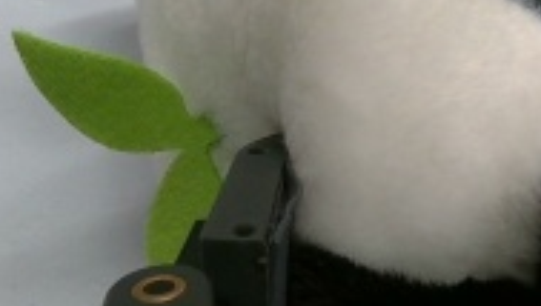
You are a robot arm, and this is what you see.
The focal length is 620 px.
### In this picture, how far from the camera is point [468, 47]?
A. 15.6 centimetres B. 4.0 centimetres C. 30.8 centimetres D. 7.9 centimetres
D. 7.9 centimetres

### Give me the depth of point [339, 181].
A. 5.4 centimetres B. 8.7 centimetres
B. 8.7 centimetres

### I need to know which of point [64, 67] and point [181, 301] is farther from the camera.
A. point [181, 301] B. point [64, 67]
B. point [64, 67]

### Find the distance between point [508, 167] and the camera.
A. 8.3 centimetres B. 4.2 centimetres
A. 8.3 centimetres

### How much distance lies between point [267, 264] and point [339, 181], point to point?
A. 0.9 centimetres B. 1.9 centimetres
B. 1.9 centimetres

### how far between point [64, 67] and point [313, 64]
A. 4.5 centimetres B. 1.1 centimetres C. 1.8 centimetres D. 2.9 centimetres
A. 4.5 centimetres

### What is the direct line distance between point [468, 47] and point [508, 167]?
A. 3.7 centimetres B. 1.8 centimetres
B. 1.8 centimetres

